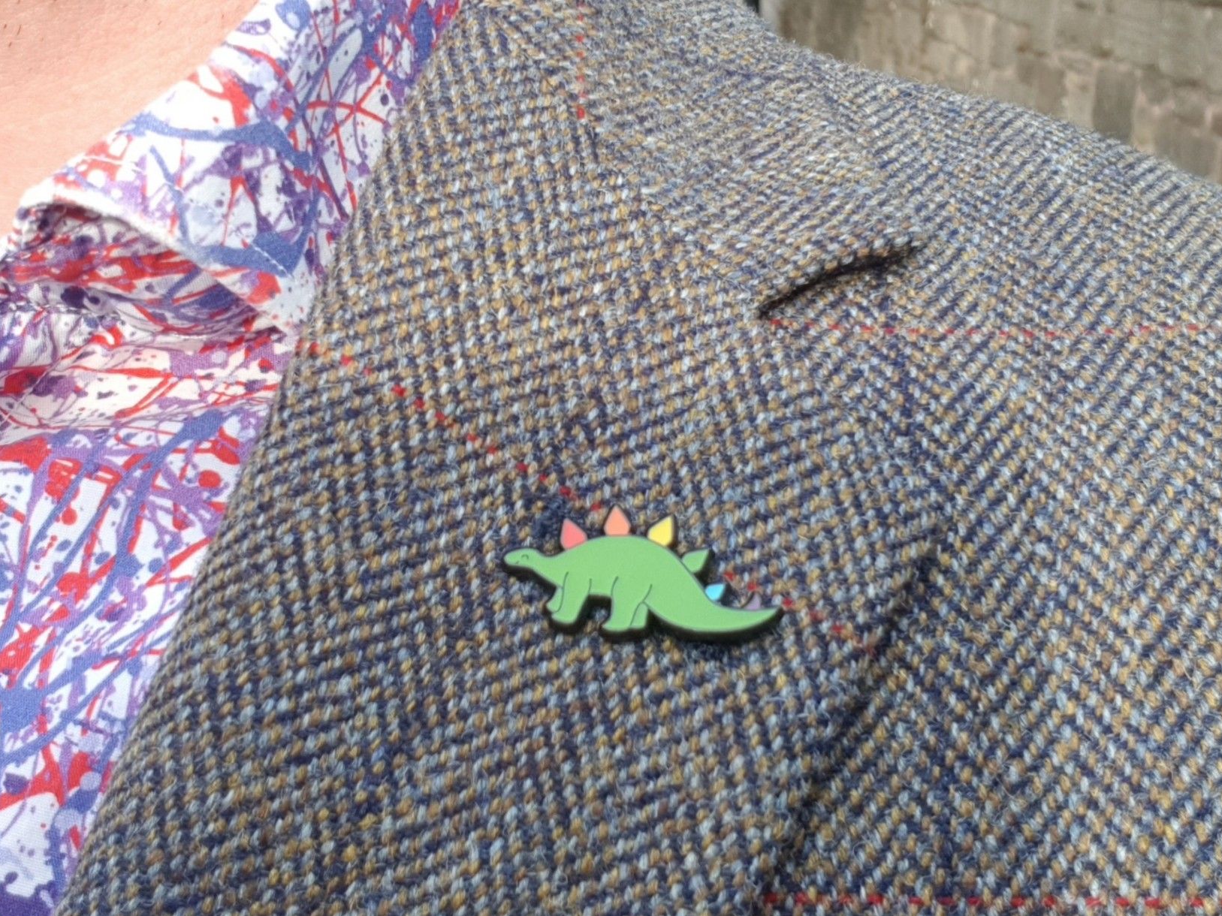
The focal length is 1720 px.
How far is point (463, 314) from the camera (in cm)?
23.3
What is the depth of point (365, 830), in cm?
20.7
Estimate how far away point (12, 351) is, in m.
0.286
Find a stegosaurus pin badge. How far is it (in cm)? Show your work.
Position in the image: (638, 583)
Edge pixels: (508, 552), (776, 616)
Size in the image = √((776 - 508)² + (616 - 552)²) = 276 px
True size ≈ 3.4 cm
Depth = focal length × true size / size in the image = 1720 × 3.4 / 276 = 21.2 cm
